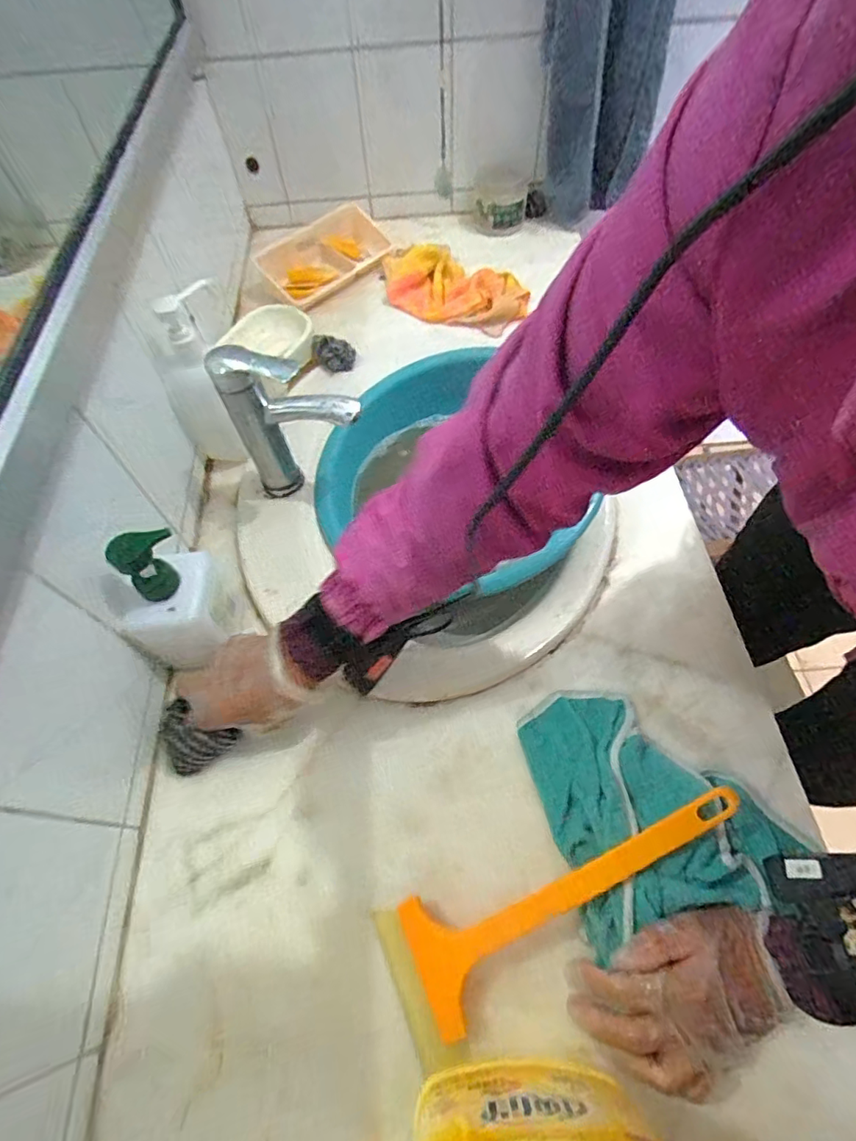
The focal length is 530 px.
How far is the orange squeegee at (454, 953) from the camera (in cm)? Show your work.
Endpoints: (377, 935), (738, 805)
Physical span: about 29.2 cm
Span in the image = sqrt((738 - 377)^2 + (935 - 805)^2) = 384 px
Depth = focal length * physical span / span in the image = 530 * 29.2 / 384 = 40.3 cm
